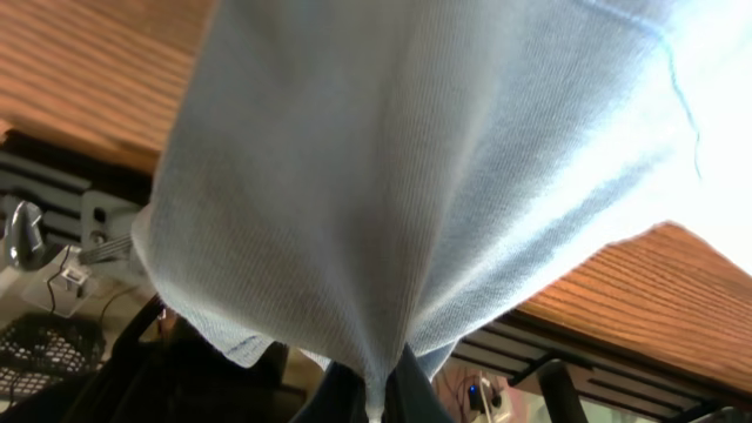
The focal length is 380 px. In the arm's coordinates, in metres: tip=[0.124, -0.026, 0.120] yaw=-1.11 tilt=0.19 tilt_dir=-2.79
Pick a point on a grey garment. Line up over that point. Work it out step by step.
Grey garment: pixel (536, 169)
Where the gripper would land: (382, 125)
Offset right in the picture ≈ 0.070 m
Offset up in the picture ≈ -0.003 m
Picture right, in the arm's axes = (cos(yaw), sin(yaw)) = (cos(-1.11), sin(-1.11)) = (0.445, -0.896)
Picture up, in the arm's axes = (-sin(yaw), cos(yaw)) = (0.896, 0.445)
Move = offset right × picture right + offset up × picture up = 0.070 × (0.445, -0.896) + (-0.003) × (0.896, 0.445) = (0.028, -0.064) m
Goal = tip + move = (0.124, -0.026) + (0.028, -0.064) = (0.152, -0.090) m
Distance to move = √(0.028² + (-0.064)²) = 0.070 m
Lined up already (within 0.02 m)? 0.070 ≥ 0.02, so no
